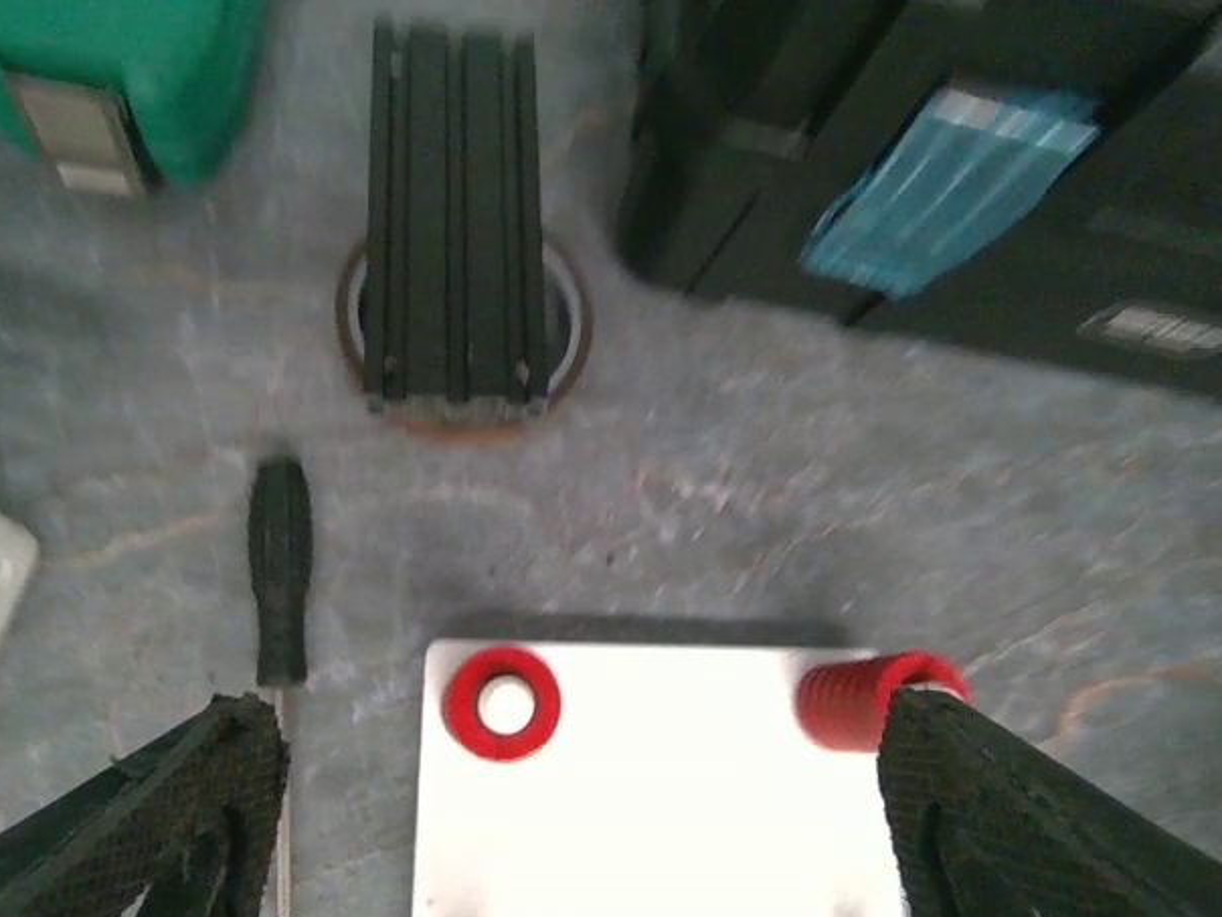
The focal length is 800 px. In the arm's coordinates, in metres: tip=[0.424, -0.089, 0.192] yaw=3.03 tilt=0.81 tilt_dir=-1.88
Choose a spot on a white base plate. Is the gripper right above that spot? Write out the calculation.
White base plate: at (680, 835)
Spot straight below the gripper: (527, 796)
Gap right in the picture: about 0.049 m
Gap up in the picture: about -0.012 m
Picture right, in the arm's axes = (cos(yaw), sin(yaw)) = (cos(3.03), sin(3.03)) = (-0.994, 0.111)
Picture up, in the arm's axes = (-sin(yaw), cos(yaw)) = (-0.111, -0.994)
Move = gap right * picture right + gap up * picture up = 0.049 * (-0.994, 0.111) + (-0.012) * (-0.111, -0.994) = (-0.047, 0.017) m
New position = tip + move = (0.424, -0.089) + (-0.047, 0.017) = (0.377, -0.072) m
Distance to move = sqrt((-0.047)^2 + 0.017^2) = 0.050 m
Lined up (within 0.02 m)? 0.050 >= 0.02, so no
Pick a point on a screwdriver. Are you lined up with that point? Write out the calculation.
Screwdriver: at (280, 525)
Spot straight below the gripper: (527, 796)
Gap right in the picture: about -0.081 m
Gap up in the picture: about 0.079 m
Picture right, in the arm's axes = (cos(yaw), sin(yaw)) = (cos(3.03), sin(3.03)) = (-0.994, 0.111)
Picture up, in the arm's axes = (-sin(yaw), cos(yaw)) = (-0.111, -0.994)
Move = gap right * picture right + gap up * picture up = -0.081 * (-0.994, 0.111) + 0.079 * (-0.111, -0.994) = (0.072, -0.088) m
New position = tip + move = (0.424, -0.089) + (0.072, -0.088) = (0.496, -0.177) m
Distance to move = sqrt(0.072^2 + (-0.088)^2) = 0.114 m
Lined up (within 0.02 m)? 0.114 >= 0.02, so no
